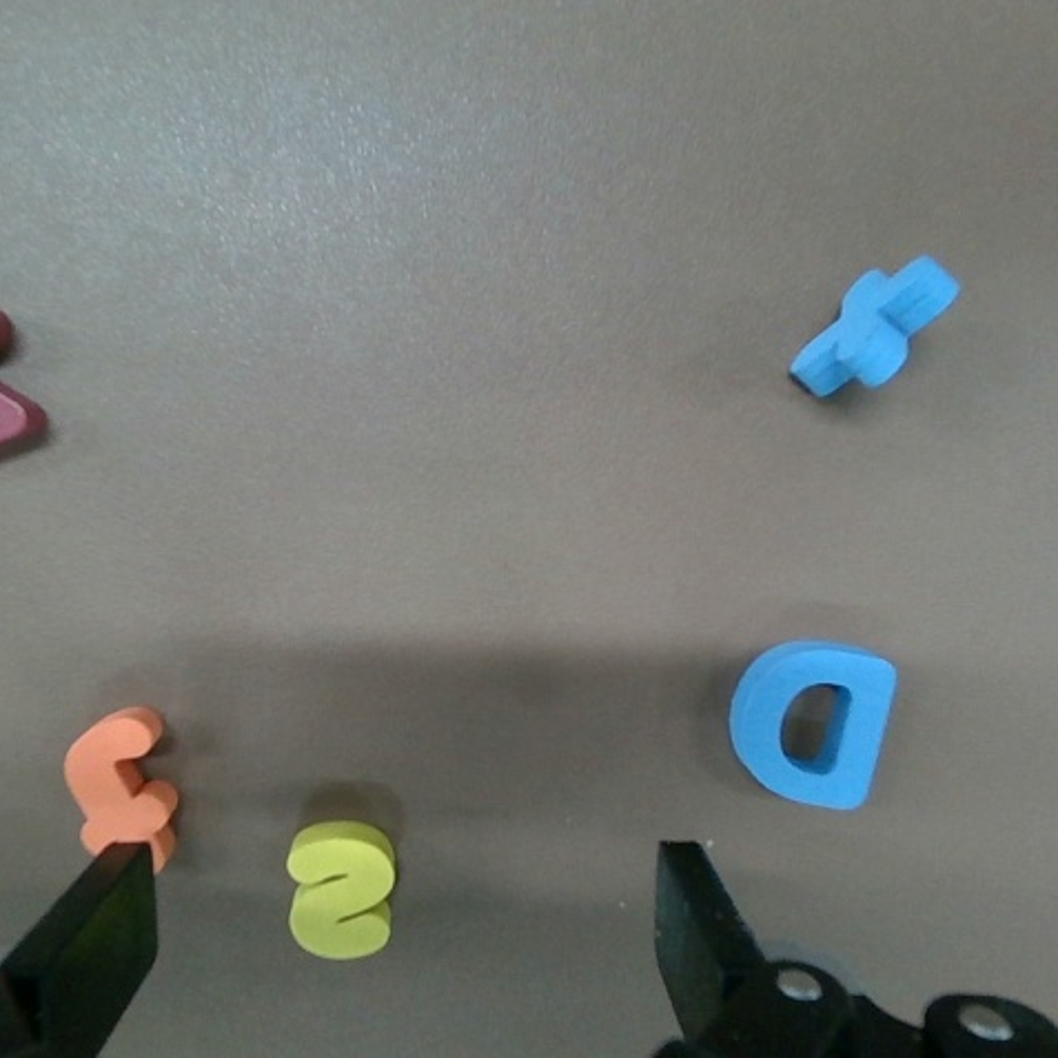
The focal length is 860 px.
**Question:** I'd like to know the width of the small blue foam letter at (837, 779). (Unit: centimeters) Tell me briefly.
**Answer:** Maybe 2.9 centimeters.

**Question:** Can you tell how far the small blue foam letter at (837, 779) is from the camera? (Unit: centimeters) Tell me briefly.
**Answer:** Looks like 16.6 centimeters.

